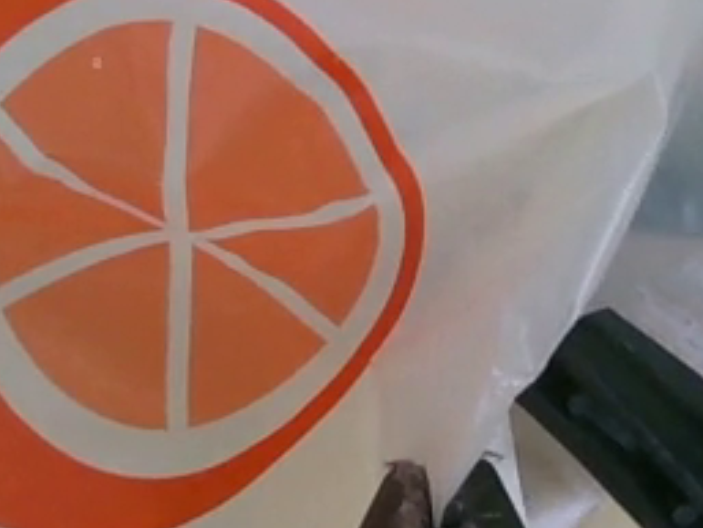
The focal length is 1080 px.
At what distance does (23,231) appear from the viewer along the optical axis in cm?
18.1

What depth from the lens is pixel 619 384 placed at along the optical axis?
0.378 ft

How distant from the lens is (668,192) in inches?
3.91

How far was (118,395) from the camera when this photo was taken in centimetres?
17.8

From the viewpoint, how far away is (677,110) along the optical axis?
9.9 centimetres

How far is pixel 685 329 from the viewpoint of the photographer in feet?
0.864

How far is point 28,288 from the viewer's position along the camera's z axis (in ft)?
0.597
